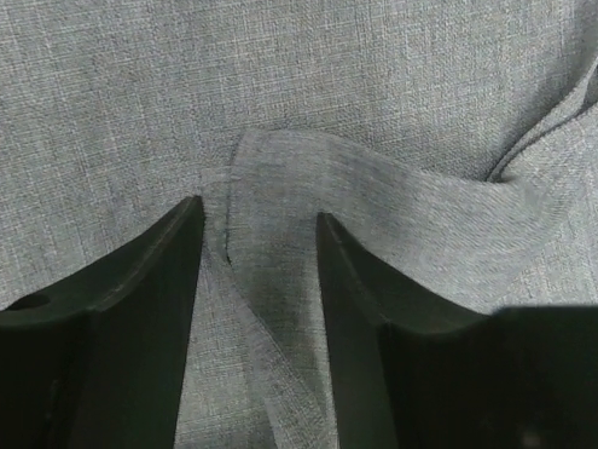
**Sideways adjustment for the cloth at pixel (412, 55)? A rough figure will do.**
51 millimetres to the right

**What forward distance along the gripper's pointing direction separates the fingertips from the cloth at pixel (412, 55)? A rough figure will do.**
About 46 millimetres

